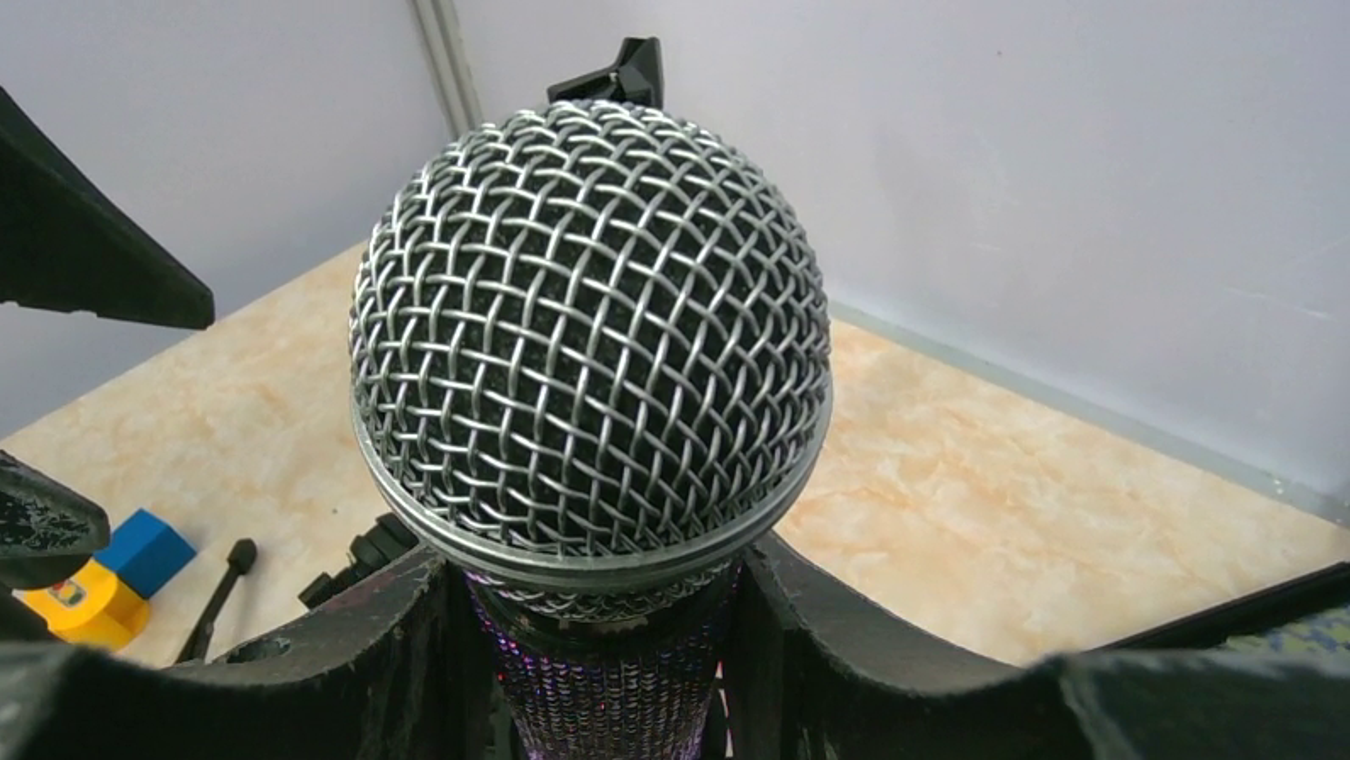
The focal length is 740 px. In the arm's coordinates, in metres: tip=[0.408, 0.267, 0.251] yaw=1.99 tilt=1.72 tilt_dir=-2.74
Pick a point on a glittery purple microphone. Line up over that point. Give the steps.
Glittery purple microphone: pixel (592, 323)
Where the gripper would land: below the image
Error right in the image ≈ 0.008 m
Error up in the image ≈ -0.040 m (as if seen from straight overhead; perspective puts the point's pixel above the landing spot)
Image right, in the arm's axes = (cos(yaw), sin(yaw)) = (cos(1.99), sin(1.99)) = (-0.407, 0.913)
Image up, in the arm's axes = (-sin(yaw), cos(yaw)) = (-0.913, -0.407)
Move = error right × image right + error up × image up = 0.008 × (-0.407, 0.913) + (-0.040) × (-0.913, -0.407) = (0.033, 0.024) m
New position = tip + move = (0.408, 0.267) + (0.033, 0.024) = (0.441, 0.291) m
Length of the move = √(0.033² + 0.024²) = 0.041 m
Lined up to begin with (within 0.02 m)? 0.041 ≥ 0.02, so no
